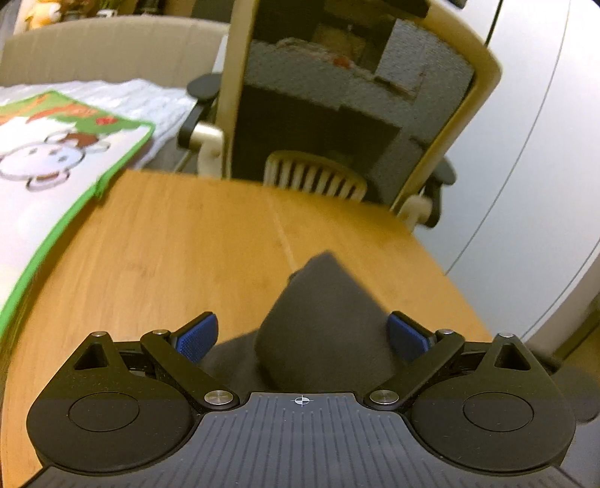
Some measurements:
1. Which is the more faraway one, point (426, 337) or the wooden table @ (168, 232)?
the wooden table @ (168, 232)
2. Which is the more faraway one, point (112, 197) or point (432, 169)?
point (432, 169)
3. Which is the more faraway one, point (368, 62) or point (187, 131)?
point (187, 131)
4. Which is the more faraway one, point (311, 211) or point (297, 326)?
point (311, 211)
